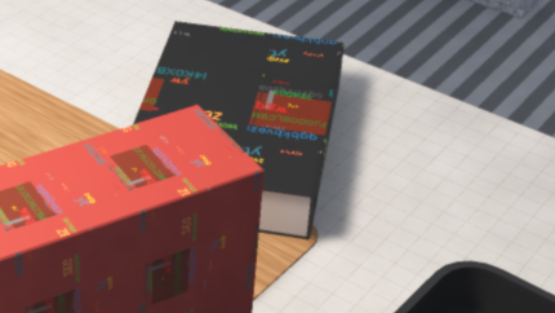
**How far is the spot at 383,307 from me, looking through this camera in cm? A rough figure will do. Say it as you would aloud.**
Seventy-five centimetres.

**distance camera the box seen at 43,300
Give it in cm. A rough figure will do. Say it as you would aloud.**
Fifty-four centimetres.

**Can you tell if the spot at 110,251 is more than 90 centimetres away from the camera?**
No.

